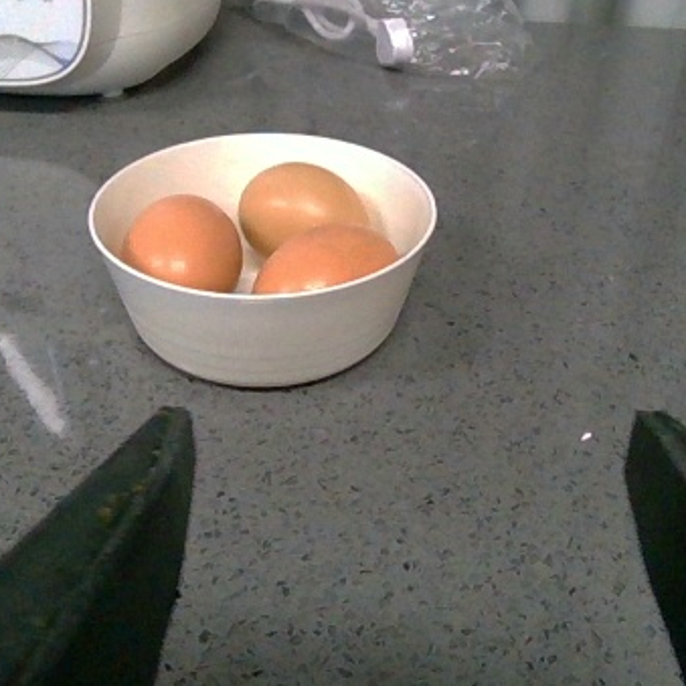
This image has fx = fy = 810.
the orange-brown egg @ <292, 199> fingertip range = 20.6 cm
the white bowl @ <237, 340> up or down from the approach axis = down
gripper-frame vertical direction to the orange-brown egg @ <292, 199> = down
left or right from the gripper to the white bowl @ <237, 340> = left
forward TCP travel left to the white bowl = 12.4 cm
